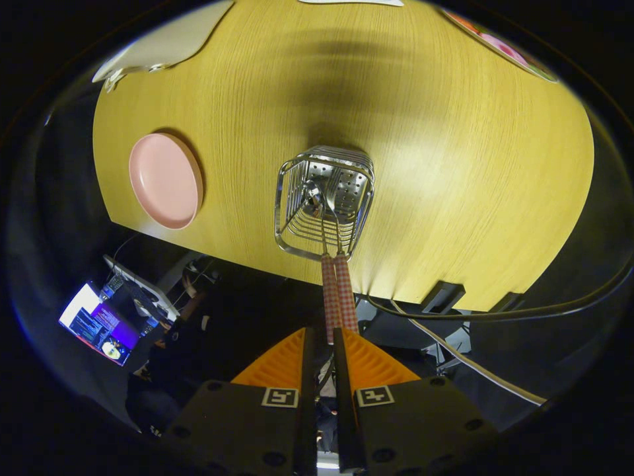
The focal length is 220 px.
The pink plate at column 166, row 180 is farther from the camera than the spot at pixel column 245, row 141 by 0.069 meters.
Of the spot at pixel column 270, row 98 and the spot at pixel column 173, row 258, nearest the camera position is the spot at pixel column 270, row 98.
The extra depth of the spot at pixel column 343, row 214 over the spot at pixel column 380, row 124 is 0.065 meters.
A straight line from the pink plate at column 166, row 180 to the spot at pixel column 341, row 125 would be 0.328 meters long.
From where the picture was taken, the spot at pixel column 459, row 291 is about 0.309 meters away.
